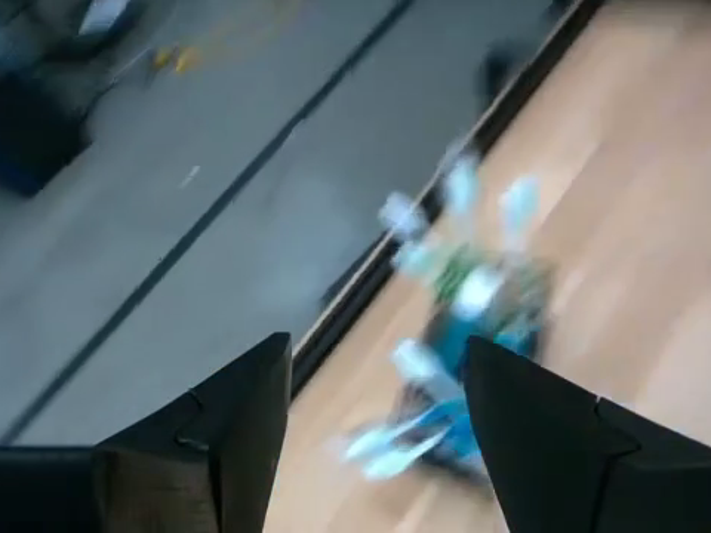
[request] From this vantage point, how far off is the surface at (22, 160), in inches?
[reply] 86.8 in
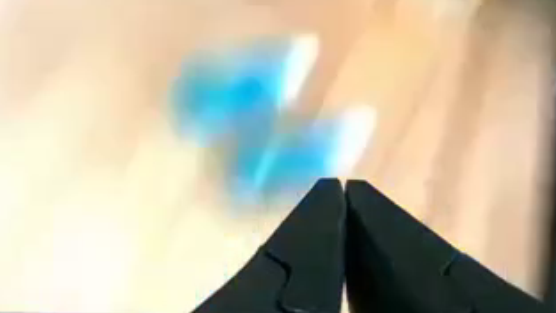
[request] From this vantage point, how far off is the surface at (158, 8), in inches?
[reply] 16.3 in
